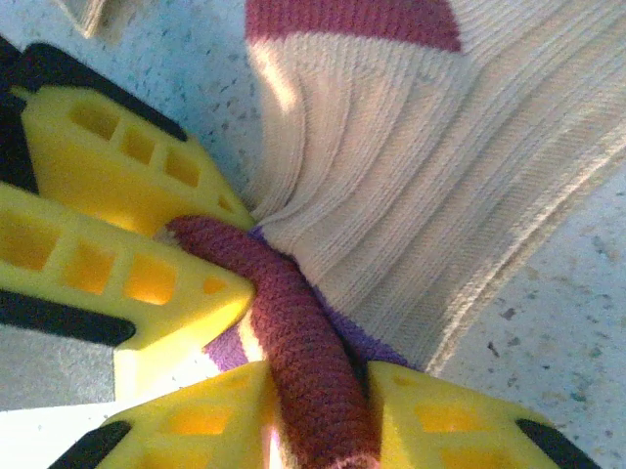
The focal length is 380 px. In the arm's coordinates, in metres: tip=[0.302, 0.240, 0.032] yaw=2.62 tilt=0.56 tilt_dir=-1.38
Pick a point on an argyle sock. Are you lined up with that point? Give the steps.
Argyle sock: at (435, 129)
Where the gripper would land: (320, 380)
Offset right in the picture ≈ 0.027 m
Offset up in the picture ≈ 0.059 m
Picture right, in the arm's axes = (cos(yaw), sin(yaw)) = (cos(2.62), sin(2.62)) = (-0.867, 0.498)
Picture up, in the arm's axes = (-sin(yaw), cos(yaw)) = (-0.498, -0.867)
Move = offset right * picture right + offset up * picture up = 0.027 * (-0.867, 0.498) + 0.059 * (-0.498, -0.867) = (-0.053, -0.038) m
Target = tip + move = (0.302, 0.240) + (-0.053, -0.038) = (0.249, 0.202) m
Distance to move = sqrt((-0.053)^2 + (-0.038)^2) = 0.065 m
Lined up (within 0.02 m)? 0.065 >= 0.02, so no
